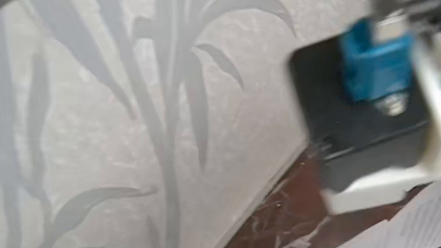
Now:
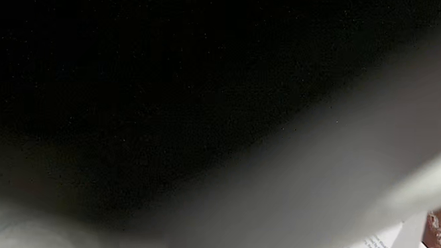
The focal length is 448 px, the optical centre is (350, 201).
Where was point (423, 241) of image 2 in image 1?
out of view
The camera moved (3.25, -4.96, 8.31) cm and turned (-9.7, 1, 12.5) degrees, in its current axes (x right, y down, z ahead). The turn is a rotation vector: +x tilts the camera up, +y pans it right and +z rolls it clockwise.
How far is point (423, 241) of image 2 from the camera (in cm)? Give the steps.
In image 1: out of view, so can't triangulate
Depth by eye ≈ 43.8 cm
